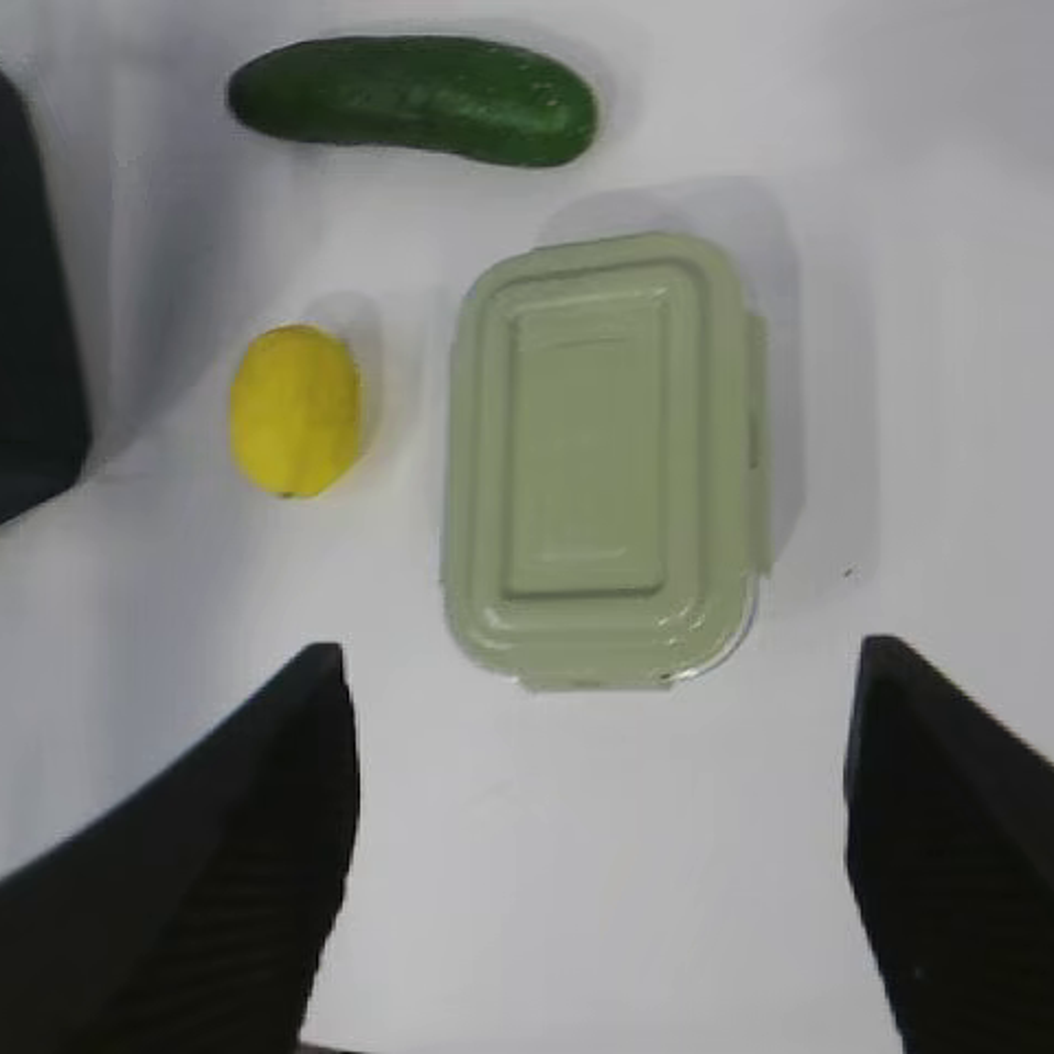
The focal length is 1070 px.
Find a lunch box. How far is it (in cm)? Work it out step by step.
Pixel: (600, 462)
Edges: (606, 238), (606, 690)
Apparent size = 690 - 238 = 452 px
Physical size ≈ 14.6 cm
Distance = focal length * physical size / apparent size = 1070 * 14.6 / 452 = 34.6 cm
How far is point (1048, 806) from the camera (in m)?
0.084
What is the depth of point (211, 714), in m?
0.430
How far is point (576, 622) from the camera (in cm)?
32.8
